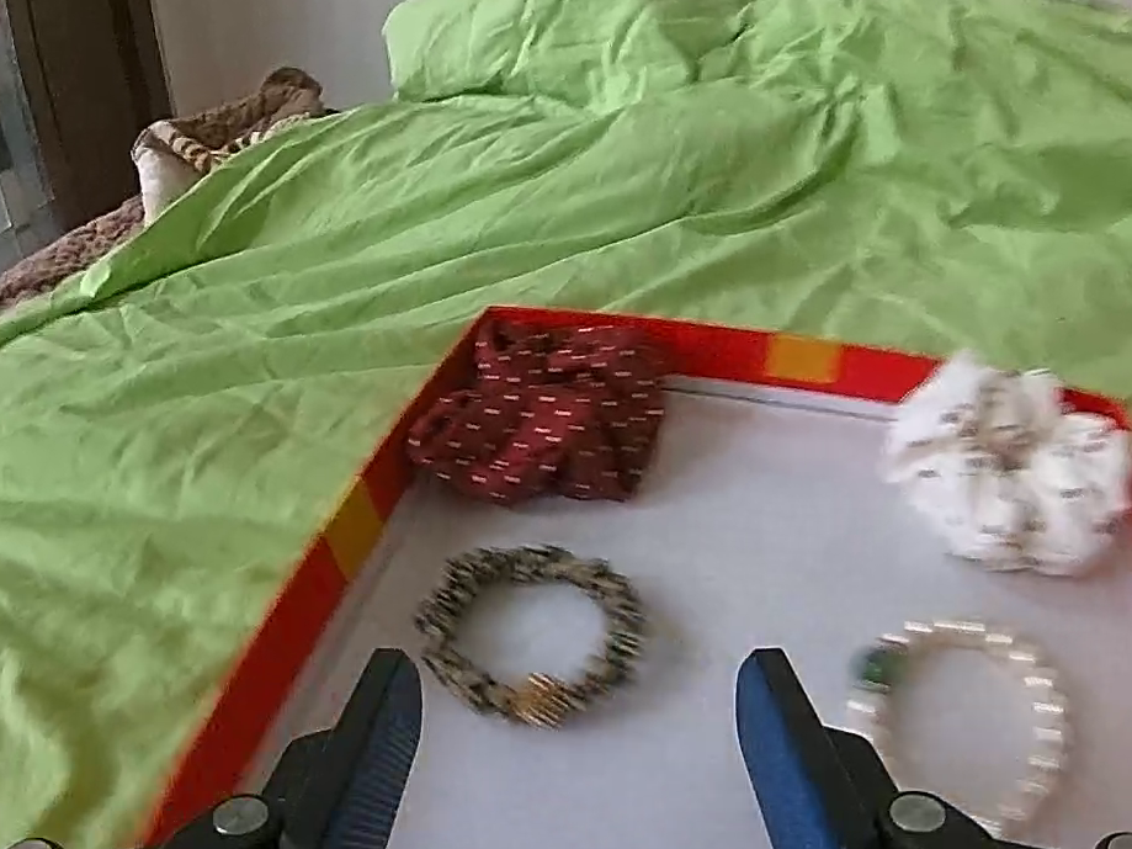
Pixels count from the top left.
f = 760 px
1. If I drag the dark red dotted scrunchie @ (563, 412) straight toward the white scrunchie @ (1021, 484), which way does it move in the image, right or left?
right
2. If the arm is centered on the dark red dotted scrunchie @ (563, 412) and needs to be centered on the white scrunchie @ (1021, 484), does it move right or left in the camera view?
right
